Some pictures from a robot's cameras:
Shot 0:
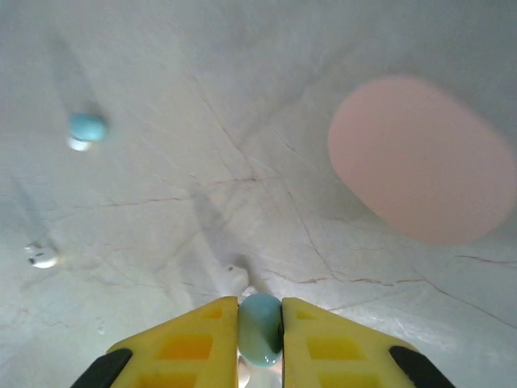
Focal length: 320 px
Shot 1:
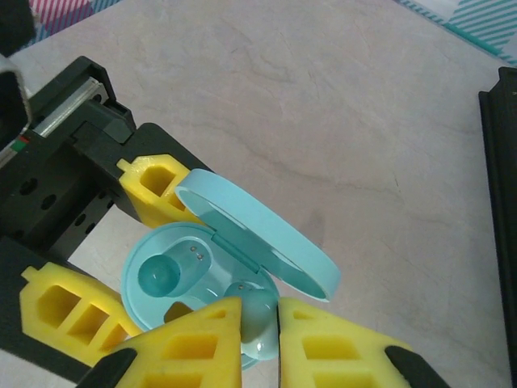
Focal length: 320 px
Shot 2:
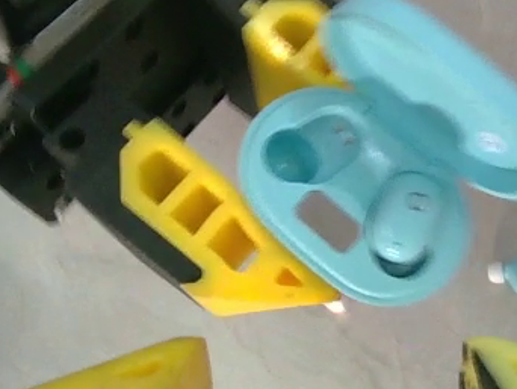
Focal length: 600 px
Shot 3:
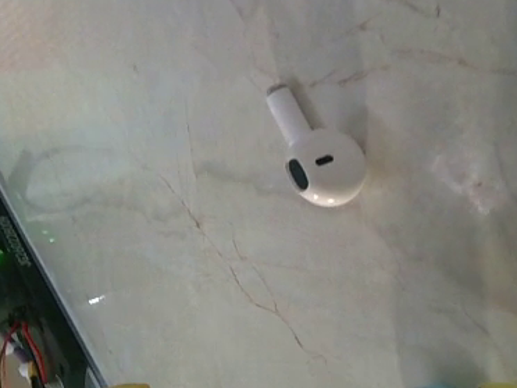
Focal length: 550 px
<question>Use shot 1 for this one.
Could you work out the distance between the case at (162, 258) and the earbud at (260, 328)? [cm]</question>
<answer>4.3</answer>
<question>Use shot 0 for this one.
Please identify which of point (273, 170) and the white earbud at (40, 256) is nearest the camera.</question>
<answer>point (273, 170)</answer>
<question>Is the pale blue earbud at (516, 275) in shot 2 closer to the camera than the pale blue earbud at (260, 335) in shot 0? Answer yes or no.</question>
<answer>no</answer>
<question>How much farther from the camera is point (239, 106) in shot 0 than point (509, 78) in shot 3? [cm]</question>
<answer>6.6</answer>
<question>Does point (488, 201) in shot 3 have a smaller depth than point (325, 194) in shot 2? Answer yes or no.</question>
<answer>yes</answer>
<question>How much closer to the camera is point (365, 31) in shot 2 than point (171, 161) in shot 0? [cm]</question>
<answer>4.6</answer>
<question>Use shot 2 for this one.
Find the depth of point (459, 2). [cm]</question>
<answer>43.5</answer>
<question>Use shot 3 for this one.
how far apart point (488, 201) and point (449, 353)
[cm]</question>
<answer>3.3</answer>
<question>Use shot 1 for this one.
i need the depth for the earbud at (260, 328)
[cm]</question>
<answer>8.6</answer>
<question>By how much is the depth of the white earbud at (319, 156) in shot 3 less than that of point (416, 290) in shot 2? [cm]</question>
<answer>3.1</answer>
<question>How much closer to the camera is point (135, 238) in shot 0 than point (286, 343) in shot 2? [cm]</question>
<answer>16.3</answer>
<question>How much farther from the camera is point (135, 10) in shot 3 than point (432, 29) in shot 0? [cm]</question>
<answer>6.2</answer>
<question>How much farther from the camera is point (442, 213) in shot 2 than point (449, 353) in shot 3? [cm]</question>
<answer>3.1</answer>
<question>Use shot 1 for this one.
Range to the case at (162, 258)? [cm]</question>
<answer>10.9</answer>
